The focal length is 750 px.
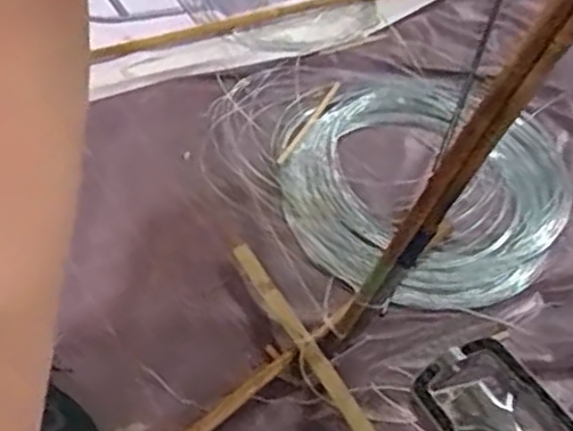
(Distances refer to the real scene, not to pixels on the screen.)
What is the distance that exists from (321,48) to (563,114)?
1.590 ft

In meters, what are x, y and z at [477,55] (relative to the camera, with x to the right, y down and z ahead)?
(0.372, -0.310, 1.512)

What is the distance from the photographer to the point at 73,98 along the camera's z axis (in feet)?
0.80

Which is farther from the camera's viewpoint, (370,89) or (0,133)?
(370,89)

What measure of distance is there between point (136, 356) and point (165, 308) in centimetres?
10.3

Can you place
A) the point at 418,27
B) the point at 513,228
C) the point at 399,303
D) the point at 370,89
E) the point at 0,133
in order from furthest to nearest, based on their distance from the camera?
the point at 418,27 → the point at 370,89 → the point at 513,228 → the point at 399,303 → the point at 0,133

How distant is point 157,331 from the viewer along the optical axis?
1.02 meters

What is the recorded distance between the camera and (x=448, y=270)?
3.852ft

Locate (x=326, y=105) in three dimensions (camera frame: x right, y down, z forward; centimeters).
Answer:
(6.8, -19.0, 132.5)

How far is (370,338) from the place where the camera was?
1.05m

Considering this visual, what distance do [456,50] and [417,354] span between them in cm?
72.2

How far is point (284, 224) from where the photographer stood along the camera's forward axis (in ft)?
3.79

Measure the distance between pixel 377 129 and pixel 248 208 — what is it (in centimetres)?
28.9

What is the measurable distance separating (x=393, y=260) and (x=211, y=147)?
1.471 ft

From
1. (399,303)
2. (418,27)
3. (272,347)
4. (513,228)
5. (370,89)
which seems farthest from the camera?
(418,27)

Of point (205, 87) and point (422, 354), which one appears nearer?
point (422, 354)

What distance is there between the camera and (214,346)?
0.99m

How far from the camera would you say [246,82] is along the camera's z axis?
1.31 meters

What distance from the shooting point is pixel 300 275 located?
1072 mm

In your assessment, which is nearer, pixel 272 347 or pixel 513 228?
pixel 272 347

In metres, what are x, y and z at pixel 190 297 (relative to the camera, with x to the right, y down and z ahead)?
(-0.137, 0.116, 1.059)

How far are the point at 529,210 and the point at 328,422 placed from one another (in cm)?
58.8

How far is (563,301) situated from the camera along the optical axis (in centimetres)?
115.4
